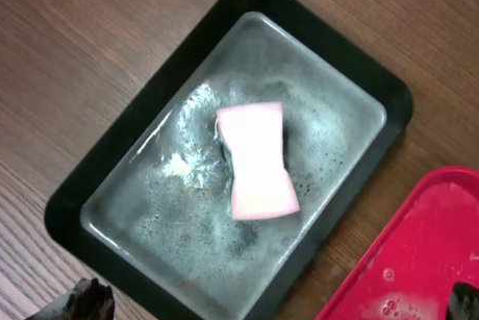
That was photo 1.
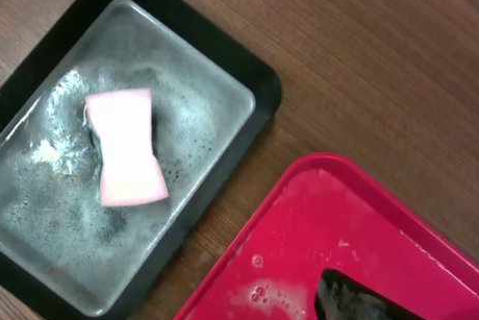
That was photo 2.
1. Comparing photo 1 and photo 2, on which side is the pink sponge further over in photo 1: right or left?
right
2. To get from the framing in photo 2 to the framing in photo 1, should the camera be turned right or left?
left
